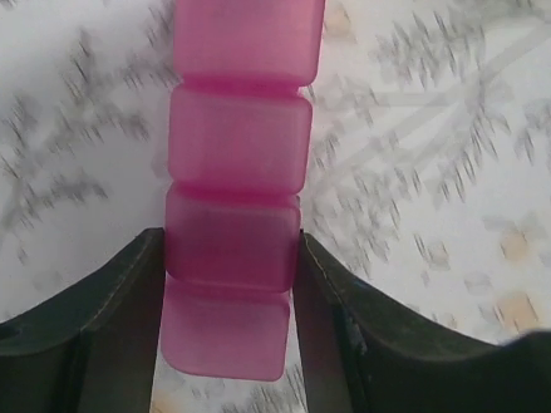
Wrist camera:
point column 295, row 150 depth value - 5.0 inches.
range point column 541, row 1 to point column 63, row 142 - 5.8 inches.
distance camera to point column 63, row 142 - 5.5 inches.
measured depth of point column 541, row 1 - 5.8 inches.
